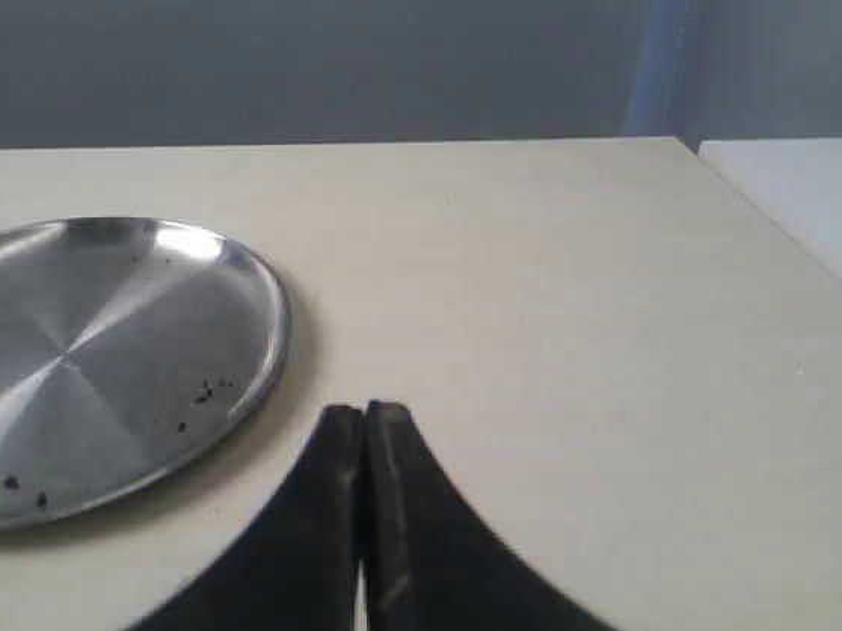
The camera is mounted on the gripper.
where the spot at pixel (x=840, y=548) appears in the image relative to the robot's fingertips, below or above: below
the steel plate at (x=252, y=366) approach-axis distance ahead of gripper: 25 cm
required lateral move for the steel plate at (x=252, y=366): left
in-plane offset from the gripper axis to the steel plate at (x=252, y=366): 6 cm to the left, then 12 cm down
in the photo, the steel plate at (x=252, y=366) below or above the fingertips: above
